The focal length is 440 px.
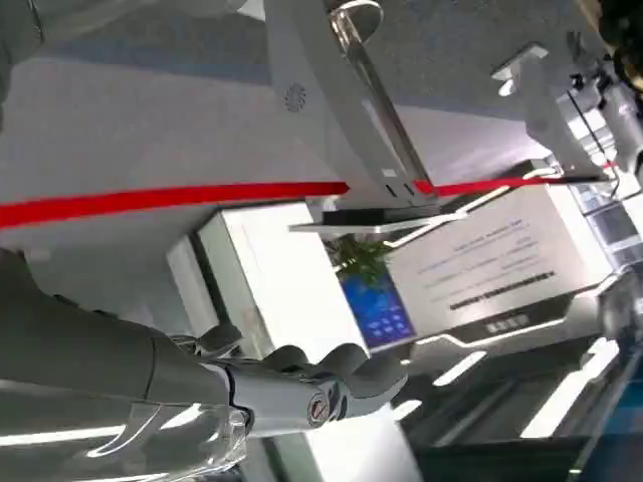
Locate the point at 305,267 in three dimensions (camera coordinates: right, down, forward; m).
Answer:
(-0.142, 0.231, 3.764)

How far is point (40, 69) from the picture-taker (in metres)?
1.477

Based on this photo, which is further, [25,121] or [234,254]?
[234,254]

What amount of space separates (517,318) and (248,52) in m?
6.865

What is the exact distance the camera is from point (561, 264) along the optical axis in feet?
22.514

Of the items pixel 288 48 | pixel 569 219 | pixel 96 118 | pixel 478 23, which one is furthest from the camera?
pixel 569 219

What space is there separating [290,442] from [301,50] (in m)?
2.737

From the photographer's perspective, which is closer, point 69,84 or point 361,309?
point 69,84

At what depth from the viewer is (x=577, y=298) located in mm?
6765

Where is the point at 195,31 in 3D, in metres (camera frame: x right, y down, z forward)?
(-0.487, -0.807, 1.639)

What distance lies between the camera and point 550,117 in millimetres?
3012

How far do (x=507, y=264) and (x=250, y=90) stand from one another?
634.7 centimetres

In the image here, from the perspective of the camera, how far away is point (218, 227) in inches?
136.18

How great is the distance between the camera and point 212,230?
11.616 feet

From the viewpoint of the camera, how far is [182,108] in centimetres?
205.2

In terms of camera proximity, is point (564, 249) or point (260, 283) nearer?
point (260, 283)

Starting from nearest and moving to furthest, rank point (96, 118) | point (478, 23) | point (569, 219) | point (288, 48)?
point (288, 48) < point (96, 118) < point (478, 23) < point (569, 219)

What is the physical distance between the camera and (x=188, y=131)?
2245 millimetres

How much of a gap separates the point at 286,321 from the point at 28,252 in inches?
73.80

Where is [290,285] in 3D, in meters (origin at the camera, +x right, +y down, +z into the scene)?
(-0.256, 0.364, 3.528)

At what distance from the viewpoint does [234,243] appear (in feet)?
10.851

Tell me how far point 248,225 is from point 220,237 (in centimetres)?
24.8

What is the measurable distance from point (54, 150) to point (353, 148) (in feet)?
4.922
